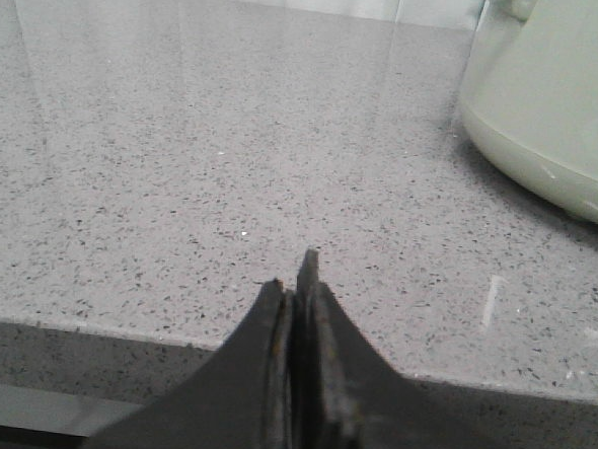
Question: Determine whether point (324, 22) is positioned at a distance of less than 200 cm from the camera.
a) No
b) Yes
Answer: b)

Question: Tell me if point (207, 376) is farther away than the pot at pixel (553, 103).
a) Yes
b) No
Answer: b)

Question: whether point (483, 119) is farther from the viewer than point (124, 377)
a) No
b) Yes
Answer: b)

